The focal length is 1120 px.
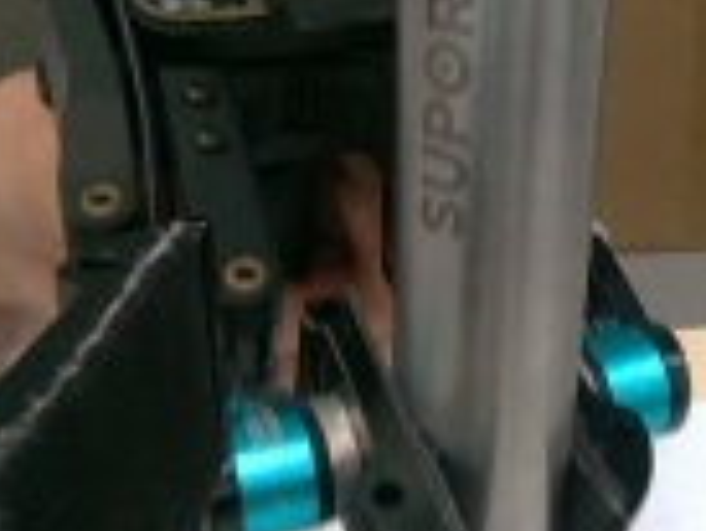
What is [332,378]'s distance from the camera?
13.3 centimetres

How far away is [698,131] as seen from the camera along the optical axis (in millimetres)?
1943

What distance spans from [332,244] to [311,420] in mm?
80

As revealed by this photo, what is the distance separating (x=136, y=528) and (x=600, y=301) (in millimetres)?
93

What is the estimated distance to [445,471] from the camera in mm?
118

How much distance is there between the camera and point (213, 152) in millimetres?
163

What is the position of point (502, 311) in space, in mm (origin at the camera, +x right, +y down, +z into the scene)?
(15, 5, 111)

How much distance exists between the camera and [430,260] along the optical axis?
0.365 feet

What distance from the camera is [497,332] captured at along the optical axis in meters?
0.111

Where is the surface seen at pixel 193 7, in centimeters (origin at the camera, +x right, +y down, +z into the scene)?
(-2.4, -4.0, 17.7)

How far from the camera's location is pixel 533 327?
0.366 feet

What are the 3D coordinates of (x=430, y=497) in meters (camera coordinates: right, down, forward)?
(0.008, 0.024, 0.115)

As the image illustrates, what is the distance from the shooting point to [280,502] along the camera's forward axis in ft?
0.413

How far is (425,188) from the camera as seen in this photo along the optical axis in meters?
0.108

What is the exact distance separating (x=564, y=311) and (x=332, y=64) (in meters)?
0.086
